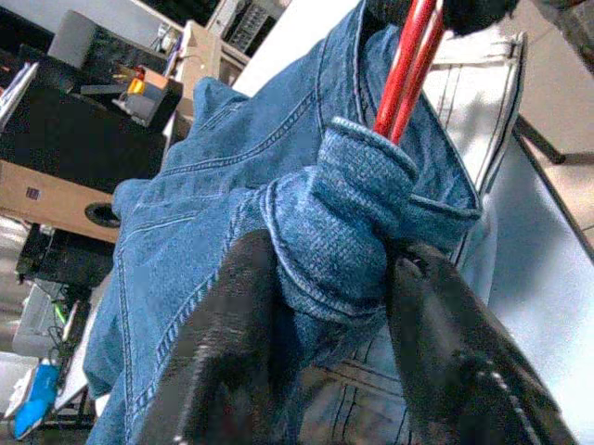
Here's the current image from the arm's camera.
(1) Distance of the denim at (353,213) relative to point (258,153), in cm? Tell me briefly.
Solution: Estimated: 21.8 cm.
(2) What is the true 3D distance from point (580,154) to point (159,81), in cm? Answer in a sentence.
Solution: It comes to 115.8 cm.
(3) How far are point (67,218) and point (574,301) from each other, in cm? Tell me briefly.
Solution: Estimated: 102.9 cm.
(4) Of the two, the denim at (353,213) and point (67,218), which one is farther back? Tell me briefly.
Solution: Looks like point (67,218).
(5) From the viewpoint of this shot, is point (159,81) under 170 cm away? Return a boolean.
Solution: true
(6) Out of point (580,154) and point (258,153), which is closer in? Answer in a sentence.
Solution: It looks like point (258,153) is nearer.
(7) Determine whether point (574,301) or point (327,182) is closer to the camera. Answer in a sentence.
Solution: It looks like point (327,182) is nearer.
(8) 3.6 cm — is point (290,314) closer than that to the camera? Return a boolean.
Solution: false
